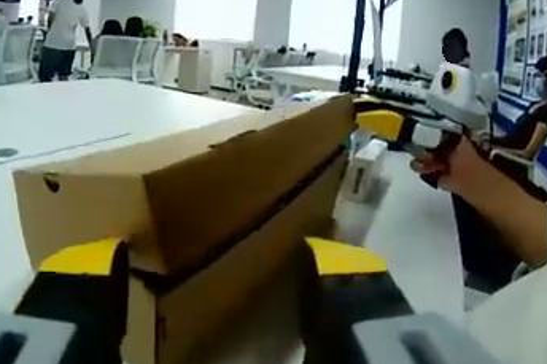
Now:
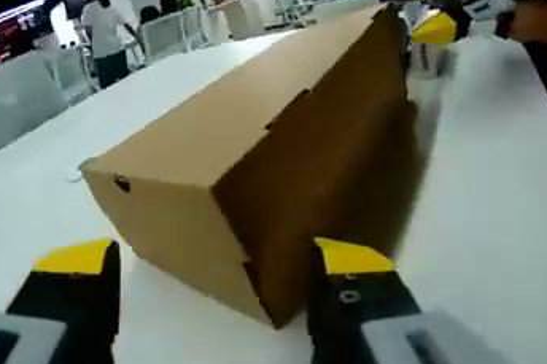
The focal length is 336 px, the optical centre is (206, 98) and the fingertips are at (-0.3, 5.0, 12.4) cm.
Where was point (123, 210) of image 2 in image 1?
[39, 211]
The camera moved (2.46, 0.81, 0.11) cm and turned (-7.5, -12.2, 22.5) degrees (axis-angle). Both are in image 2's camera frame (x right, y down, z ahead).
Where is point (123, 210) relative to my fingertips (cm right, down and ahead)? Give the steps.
Match in image 1: (39, 211)
Lens distortion: too large to triangulate
Depth ~ 20.6 cm
Right of the camera ~ -5.5 cm
Down from the camera ~ 7.4 cm
Offset = (right, down, depth) - fingertips = (-5.5, 7.4, 20.6) - (-0.3, 5.0, 12.4) = (-5.2, 2.4, 8.2) cm
If I closed now, would that point be between the fingertips? no
